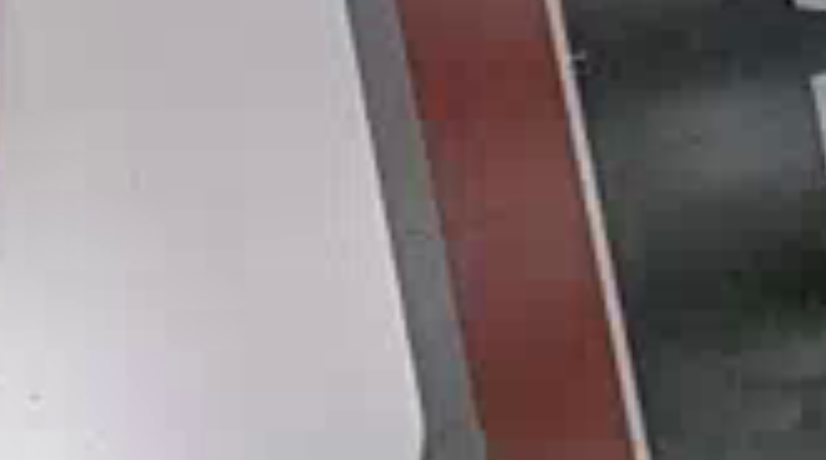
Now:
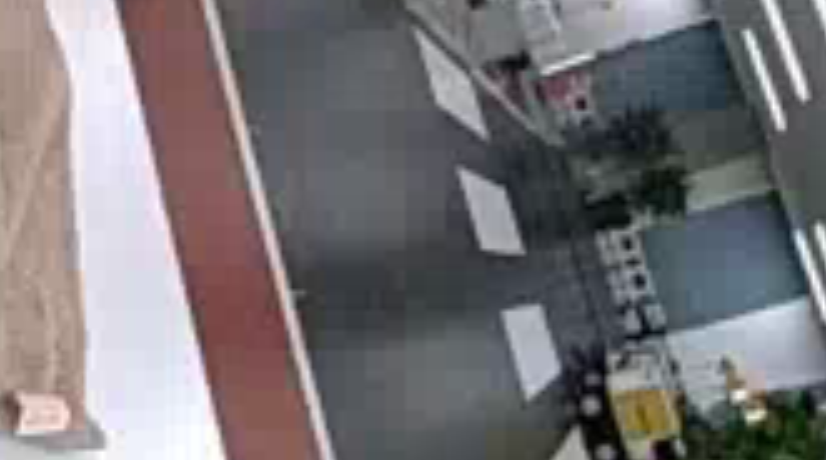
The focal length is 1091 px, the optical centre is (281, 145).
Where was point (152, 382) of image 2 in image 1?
[318, 281]
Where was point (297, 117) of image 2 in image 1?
out of view
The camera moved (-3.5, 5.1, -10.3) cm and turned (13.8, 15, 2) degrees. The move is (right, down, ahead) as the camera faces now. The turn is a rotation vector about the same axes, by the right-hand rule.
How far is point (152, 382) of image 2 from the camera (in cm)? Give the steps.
Match in image 1: (318, 281)
Lens distortion: small
Without the rotation = (318, 281) rotated by (-13.8, -15, -2) degrees = (30, 575)
Disparity in y = 575 - 382 = 193 px
Pixels from centre = 575 - 145 = 430 px
Depth = (focal length * move down - pixels from centre * move ahead) / disparity = (1091 * 5.1 - 430 * (-10.3)) / 193 = (5564.1 - (-4429)) / 193 = 9993.1 / 193 = 51.8 cm
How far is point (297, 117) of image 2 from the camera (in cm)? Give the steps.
Match in image 1: out of view, so can't triangulate
Depth ≈ 391.5 cm
